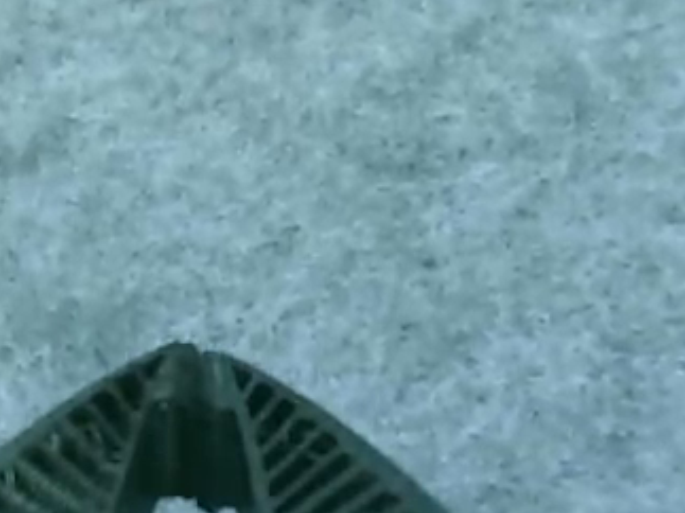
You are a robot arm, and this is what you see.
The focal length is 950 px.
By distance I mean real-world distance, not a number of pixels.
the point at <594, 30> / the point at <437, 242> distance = 5 centimeters
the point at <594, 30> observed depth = 17 centimeters
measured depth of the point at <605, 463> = 15 centimeters
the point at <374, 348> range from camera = 16 centimeters
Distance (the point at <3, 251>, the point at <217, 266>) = 4 centimeters
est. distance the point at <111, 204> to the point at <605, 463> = 9 centimeters
